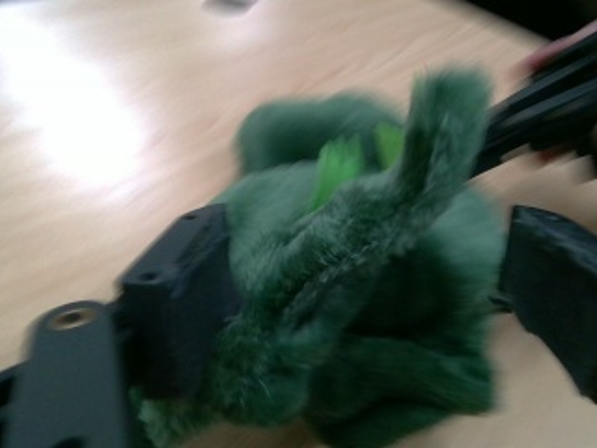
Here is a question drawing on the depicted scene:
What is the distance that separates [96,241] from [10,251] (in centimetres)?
3.8

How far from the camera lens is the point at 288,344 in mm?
101

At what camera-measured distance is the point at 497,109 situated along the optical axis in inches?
8.26

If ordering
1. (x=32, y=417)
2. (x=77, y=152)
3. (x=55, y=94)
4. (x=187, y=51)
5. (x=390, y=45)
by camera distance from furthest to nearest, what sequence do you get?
(x=390, y=45)
(x=187, y=51)
(x=55, y=94)
(x=77, y=152)
(x=32, y=417)

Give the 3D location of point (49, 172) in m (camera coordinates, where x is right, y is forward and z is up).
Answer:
(-0.143, 0.243, 0.030)

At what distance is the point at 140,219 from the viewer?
0.742 feet

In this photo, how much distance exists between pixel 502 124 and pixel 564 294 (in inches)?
5.79

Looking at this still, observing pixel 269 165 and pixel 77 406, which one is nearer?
pixel 77 406

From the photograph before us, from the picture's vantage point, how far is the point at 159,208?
0.764 feet

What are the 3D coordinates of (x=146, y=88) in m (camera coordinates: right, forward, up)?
(-0.113, 0.311, 0.101)

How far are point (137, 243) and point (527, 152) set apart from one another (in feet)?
0.662

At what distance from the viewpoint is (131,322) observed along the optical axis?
0.071m

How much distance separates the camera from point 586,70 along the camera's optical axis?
0.190 m

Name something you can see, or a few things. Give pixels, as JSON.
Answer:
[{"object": "plush", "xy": [351, 308]}]

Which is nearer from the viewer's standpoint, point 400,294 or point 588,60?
point 400,294

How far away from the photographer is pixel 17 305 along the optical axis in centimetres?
18.7

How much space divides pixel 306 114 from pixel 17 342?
174mm

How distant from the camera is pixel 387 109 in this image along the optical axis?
0.788ft
